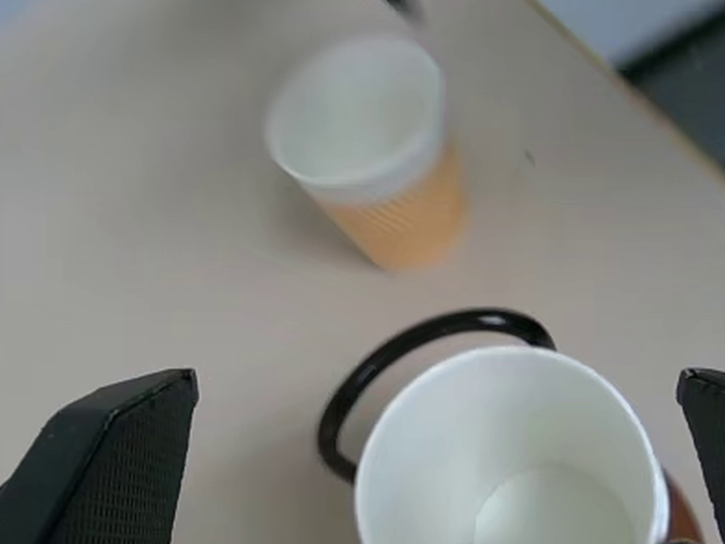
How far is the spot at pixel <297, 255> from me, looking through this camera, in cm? 36.2 centimetres
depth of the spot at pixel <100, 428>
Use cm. 7.3 centimetres
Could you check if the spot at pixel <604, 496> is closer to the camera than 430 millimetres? yes
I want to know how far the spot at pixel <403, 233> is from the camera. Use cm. 30.8 centimetres
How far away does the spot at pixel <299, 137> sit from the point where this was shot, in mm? 290 millimetres
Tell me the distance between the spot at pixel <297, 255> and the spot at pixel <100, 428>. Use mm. 290 millimetres
